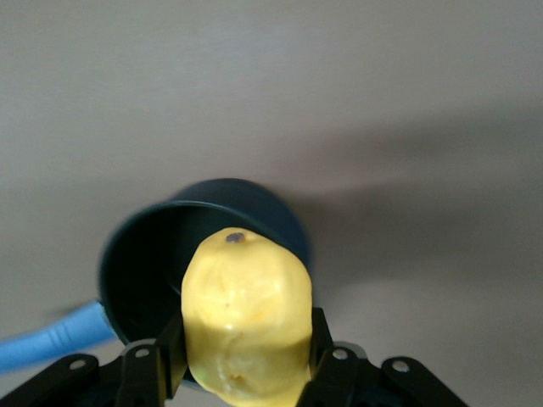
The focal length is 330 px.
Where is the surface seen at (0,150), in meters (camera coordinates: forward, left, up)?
(0.331, 0.278, 0.055)

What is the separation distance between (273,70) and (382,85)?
0.287 ft

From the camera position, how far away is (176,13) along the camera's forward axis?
26.4 centimetres

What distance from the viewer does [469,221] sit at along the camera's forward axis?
0.921 feet

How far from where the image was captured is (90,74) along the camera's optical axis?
29.1 centimetres

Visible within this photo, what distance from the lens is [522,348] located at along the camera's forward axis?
310 mm

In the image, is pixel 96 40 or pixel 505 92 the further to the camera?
pixel 96 40

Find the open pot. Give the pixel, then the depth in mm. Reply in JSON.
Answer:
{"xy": [148, 267], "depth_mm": 314}

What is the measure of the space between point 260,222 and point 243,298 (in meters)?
0.094

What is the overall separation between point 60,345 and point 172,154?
0.632ft

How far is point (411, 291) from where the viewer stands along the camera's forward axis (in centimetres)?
31.0

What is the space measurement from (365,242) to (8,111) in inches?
14.31

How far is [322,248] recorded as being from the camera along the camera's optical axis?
0.309 metres

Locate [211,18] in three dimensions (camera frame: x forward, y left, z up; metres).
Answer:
(0.261, 0.050, 0.150)

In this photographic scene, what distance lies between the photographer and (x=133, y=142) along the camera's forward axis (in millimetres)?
306

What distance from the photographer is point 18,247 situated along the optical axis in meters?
0.367

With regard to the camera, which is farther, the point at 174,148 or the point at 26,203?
the point at 26,203

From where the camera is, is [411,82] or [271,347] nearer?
[271,347]

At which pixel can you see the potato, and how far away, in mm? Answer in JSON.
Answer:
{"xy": [244, 318], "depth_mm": 124}
